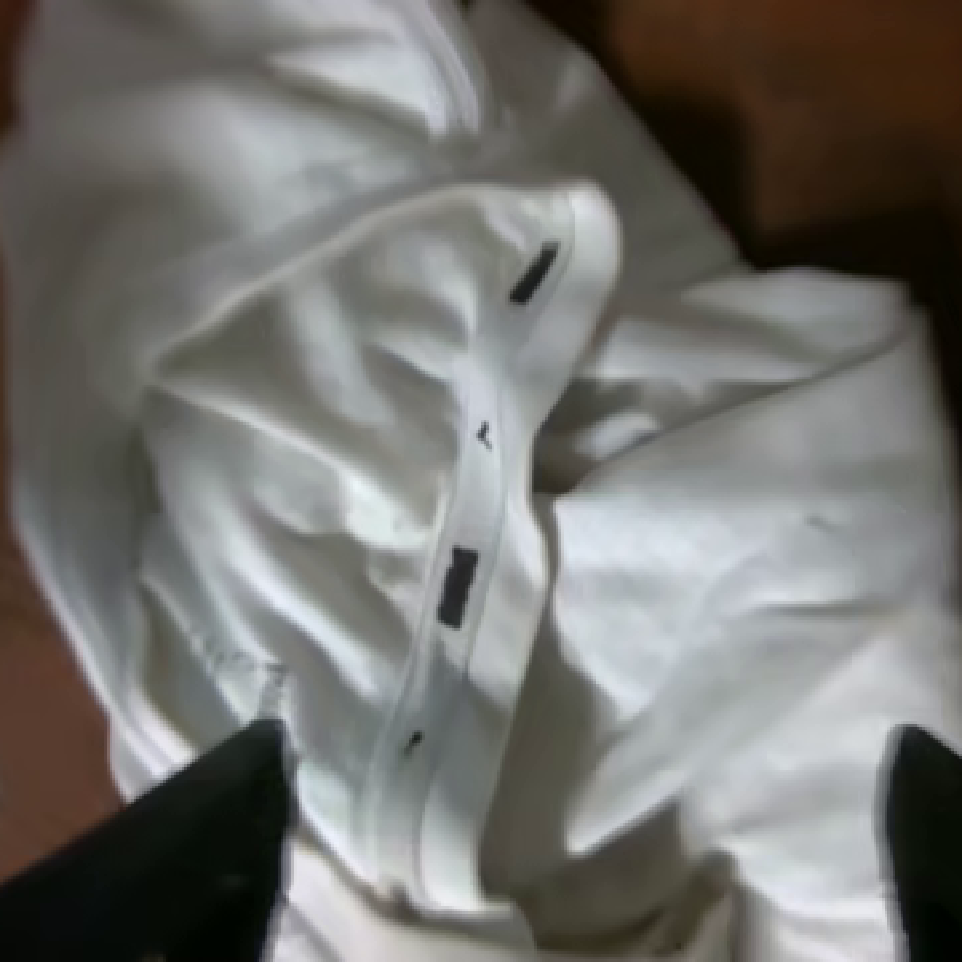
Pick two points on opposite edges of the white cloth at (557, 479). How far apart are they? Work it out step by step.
True size ≈ 17.3 cm
Edges: (14, 479), (952, 479)
Size in pixels = 952 − 14 = 938 px
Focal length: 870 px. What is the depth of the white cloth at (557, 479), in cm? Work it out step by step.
Distance from the camera = focal length × true size ÷ size in pixels = 870 × 17.3 ÷ 938 = 16.0 cm
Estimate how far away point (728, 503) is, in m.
0.138
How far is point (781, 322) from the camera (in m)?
0.141
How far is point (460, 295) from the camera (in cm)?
15.5
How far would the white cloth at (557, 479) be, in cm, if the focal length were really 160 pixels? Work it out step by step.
Distance from the camera = focal length × true size ÷ size in pixels = 160 × 17.3 ÷ 938 = 3.0 cm
